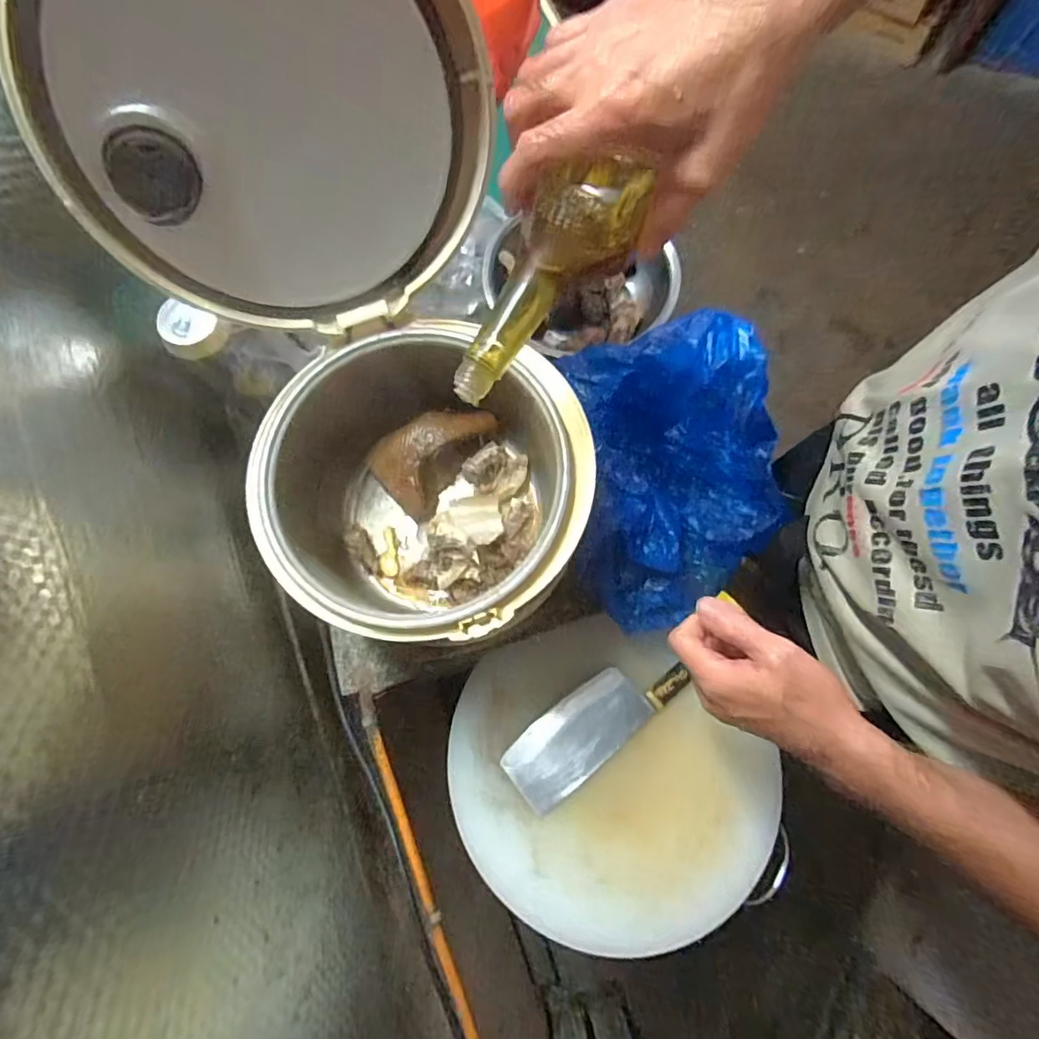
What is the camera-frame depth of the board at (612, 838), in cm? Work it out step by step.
Opposite edges: (606, 616), (606, 959)
Actual size across the view ≈ 39.2 cm
Size in pixels = 959 − 616 = 343 px
Focal length ≈ 550 px
Depth = focal length × actual size ÷ size in pixels = 550 × 39.2 ÷ 343 = 62.9 cm
